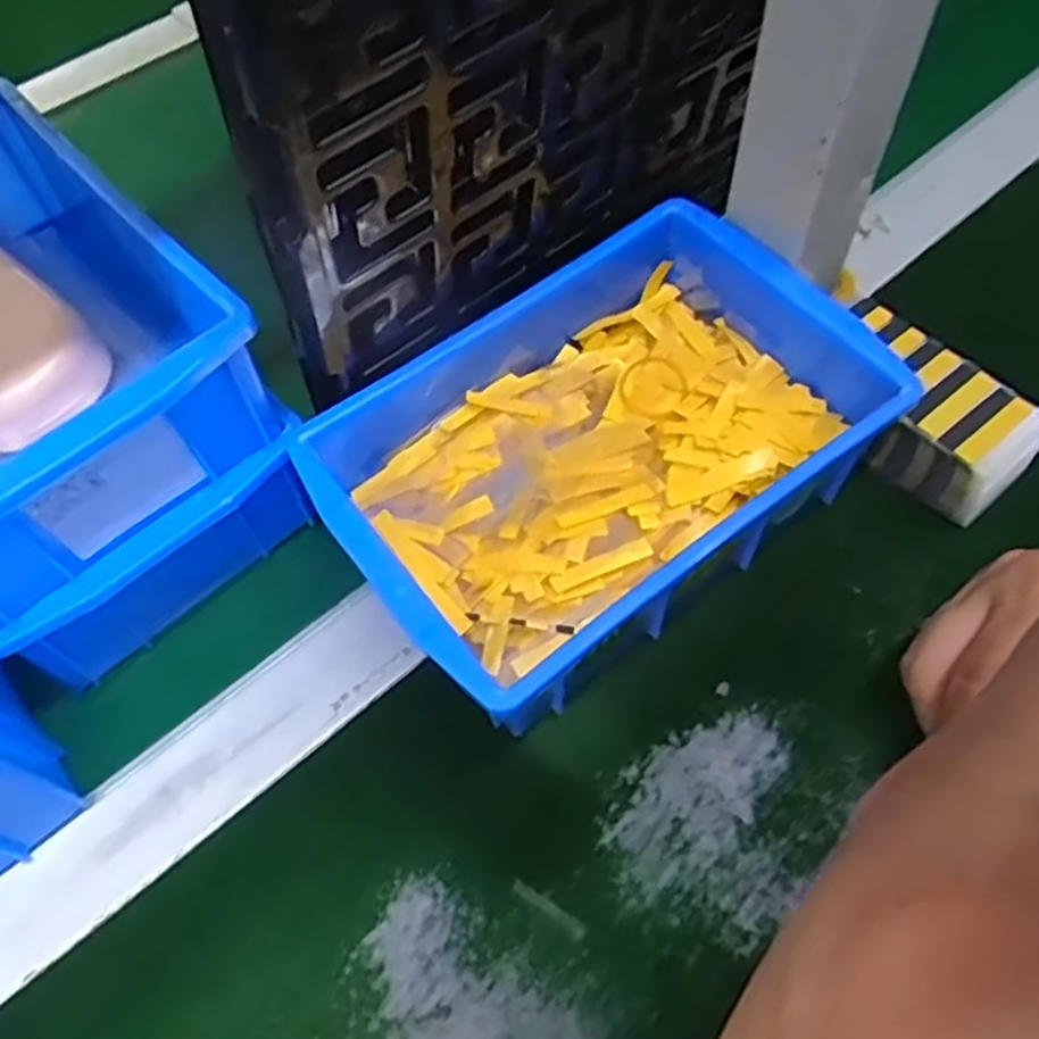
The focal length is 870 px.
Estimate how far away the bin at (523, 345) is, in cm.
34.0
